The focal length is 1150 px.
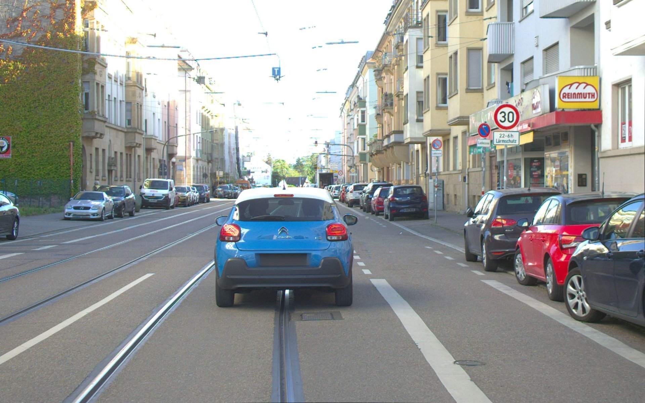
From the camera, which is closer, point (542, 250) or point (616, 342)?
point (616, 342)

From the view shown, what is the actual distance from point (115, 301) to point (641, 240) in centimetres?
683

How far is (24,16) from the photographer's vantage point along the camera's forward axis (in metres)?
64.4

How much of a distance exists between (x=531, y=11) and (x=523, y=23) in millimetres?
1076

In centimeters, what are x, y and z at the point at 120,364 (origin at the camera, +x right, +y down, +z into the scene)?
(-173, 143, 994)

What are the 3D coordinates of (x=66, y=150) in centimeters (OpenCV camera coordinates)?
(-1417, -258, 6429)

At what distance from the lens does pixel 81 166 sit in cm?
6425

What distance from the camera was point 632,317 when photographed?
1147 centimetres

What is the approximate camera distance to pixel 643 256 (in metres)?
11.0

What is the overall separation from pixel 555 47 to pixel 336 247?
23739 millimetres

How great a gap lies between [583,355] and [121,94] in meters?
67.8

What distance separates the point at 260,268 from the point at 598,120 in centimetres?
1718

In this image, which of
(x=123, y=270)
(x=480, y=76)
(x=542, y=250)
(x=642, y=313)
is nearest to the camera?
(x=642, y=313)

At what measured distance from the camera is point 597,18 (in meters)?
30.2

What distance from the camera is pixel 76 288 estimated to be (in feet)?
55.0

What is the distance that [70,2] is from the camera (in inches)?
2533

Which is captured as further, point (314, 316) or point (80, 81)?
point (80, 81)

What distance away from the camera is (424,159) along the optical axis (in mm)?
77389

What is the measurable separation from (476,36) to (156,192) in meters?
31.8

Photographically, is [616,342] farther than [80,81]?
No

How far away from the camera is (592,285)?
12948mm

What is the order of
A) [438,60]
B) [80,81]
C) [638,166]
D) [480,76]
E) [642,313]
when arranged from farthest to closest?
[80,81] > [438,60] > [480,76] > [638,166] > [642,313]

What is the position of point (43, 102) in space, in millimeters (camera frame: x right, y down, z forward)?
(-15442, -5281, 64272)
